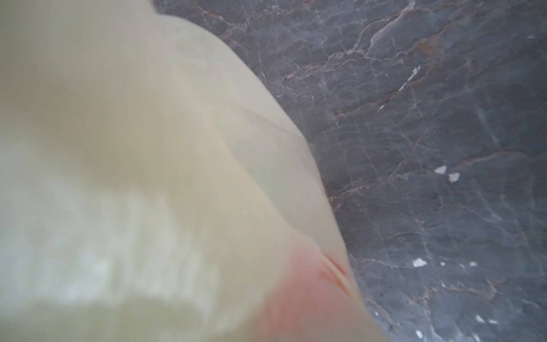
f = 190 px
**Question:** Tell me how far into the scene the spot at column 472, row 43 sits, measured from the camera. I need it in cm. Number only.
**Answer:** 12

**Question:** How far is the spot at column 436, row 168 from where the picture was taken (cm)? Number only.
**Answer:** 12

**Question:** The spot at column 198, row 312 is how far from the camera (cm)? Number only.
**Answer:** 13

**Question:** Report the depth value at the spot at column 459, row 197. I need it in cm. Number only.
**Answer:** 11

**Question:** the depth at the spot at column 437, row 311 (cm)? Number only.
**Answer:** 11

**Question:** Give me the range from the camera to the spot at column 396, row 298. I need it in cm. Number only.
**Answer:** 12

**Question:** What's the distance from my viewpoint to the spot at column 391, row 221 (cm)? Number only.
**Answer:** 12

